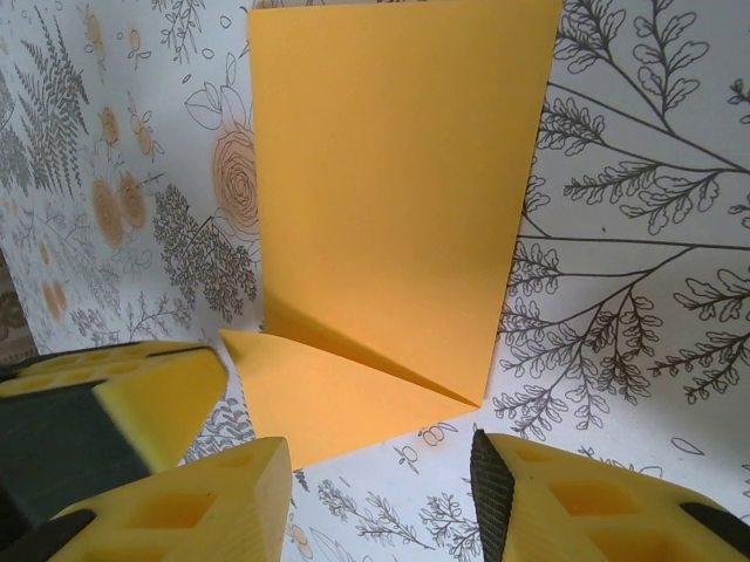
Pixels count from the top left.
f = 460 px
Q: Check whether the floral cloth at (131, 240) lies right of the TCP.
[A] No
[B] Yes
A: A
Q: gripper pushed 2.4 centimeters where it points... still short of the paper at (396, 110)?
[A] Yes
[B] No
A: A
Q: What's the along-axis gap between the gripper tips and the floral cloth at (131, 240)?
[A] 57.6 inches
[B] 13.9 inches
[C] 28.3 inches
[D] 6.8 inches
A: D
